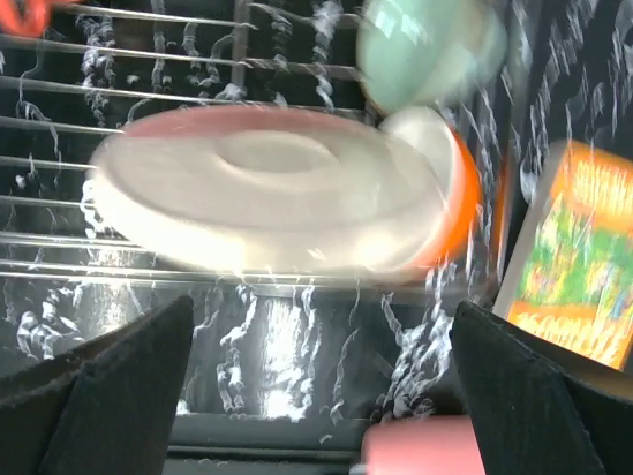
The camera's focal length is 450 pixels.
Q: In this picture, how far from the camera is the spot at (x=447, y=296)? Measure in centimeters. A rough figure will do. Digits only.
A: 41
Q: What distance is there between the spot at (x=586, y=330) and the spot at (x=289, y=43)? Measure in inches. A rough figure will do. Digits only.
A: 14
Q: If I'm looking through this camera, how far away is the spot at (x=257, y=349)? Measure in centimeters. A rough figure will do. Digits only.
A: 41
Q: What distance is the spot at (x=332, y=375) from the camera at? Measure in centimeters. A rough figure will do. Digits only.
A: 41
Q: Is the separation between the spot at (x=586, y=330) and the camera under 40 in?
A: Yep.
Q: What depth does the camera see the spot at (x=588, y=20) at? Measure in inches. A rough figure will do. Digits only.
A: 16
